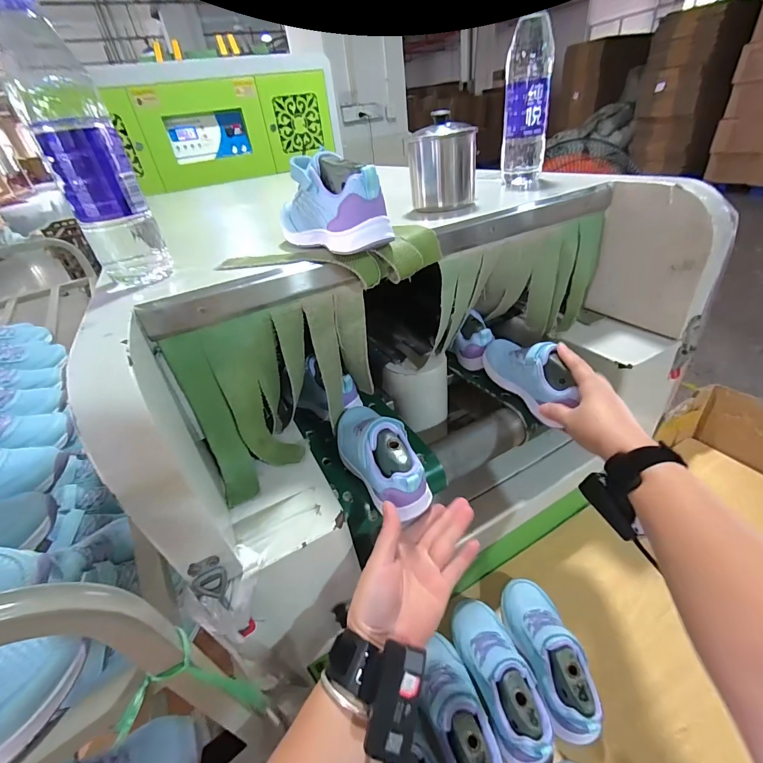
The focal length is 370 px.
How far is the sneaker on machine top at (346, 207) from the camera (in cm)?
38.2
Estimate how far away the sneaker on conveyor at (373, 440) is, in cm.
43.7
